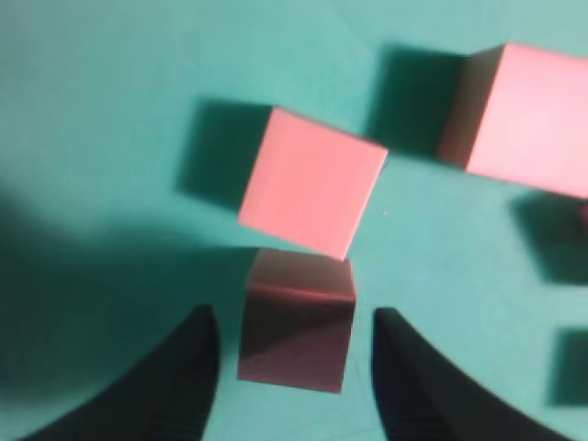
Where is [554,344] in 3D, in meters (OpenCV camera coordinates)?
(0.086, 0.047, 0.152)

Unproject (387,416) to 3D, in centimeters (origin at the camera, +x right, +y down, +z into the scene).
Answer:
(2.1, 4.9, 10.4)

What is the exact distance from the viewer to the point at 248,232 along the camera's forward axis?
14.8cm

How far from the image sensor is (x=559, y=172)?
0.107 meters

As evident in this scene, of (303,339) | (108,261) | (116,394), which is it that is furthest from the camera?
(108,261)

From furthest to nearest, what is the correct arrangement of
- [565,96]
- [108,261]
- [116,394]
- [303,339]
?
[108,261], [303,339], [565,96], [116,394]

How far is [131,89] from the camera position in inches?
5.54

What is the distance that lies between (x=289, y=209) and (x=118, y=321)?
83 mm

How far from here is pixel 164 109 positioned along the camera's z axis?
14.1 cm

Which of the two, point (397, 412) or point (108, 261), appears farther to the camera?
point (108, 261)

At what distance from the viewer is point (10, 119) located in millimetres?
145

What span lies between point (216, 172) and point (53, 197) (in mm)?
55

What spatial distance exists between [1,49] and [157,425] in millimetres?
128

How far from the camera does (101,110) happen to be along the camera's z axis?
143 mm

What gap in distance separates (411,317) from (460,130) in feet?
0.218

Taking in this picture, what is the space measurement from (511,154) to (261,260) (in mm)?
75

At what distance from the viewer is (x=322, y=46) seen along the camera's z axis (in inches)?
5.26

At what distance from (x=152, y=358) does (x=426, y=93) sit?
10.3 centimetres

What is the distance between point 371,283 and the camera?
0.494 ft

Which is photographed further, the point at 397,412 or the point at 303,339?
the point at 303,339

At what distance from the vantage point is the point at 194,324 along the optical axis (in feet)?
0.337

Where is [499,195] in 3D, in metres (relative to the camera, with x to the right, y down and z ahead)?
(0.063, -0.003, 0.141)
